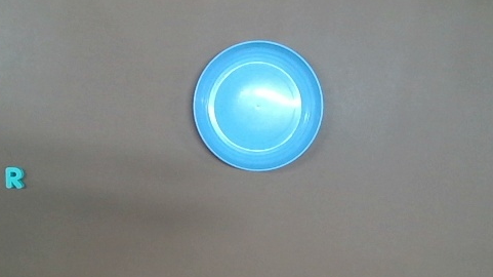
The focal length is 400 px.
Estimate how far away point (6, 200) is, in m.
0.638
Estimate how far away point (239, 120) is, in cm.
62.6
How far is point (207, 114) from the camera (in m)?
0.618
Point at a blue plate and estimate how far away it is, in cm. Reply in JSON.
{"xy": [258, 102], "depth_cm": 62.4}
